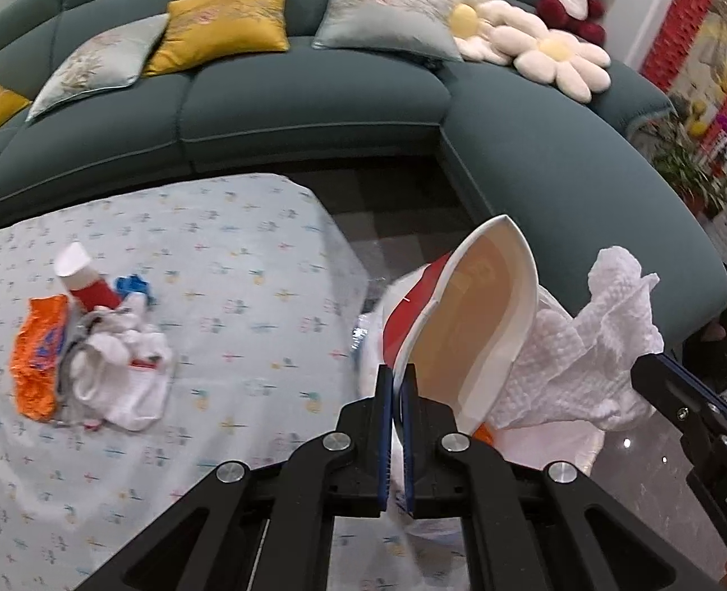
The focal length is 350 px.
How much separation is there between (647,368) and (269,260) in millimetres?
333

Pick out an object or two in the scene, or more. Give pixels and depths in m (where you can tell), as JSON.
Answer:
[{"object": "bench", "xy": [238, 268], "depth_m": 0.341}, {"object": "orange wrapper", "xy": [38, 358]}, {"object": "crumpled white bag", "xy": [127, 374], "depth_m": 0.240}]

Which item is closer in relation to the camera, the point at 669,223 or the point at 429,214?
the point at 669,223

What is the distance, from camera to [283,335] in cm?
30.5

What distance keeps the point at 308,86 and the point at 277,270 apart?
603mm

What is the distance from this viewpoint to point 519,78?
91.3cm

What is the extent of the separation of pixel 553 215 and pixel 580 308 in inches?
7.23

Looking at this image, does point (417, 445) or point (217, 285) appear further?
point (217, 285)

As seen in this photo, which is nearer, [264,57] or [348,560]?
[348,560]

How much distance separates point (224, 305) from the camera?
316 mm

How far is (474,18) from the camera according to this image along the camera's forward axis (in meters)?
0.967

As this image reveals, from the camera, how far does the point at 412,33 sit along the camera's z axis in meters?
0.767

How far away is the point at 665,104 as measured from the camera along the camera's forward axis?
818mm

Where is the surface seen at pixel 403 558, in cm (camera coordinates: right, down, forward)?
(2.5, 20.2, 20.8)

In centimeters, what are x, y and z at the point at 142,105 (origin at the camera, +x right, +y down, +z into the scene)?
(-56.1, -45.7, 62.9)

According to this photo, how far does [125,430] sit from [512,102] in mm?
1035

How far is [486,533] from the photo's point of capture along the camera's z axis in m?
0.049

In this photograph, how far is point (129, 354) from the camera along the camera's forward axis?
0.237 metres
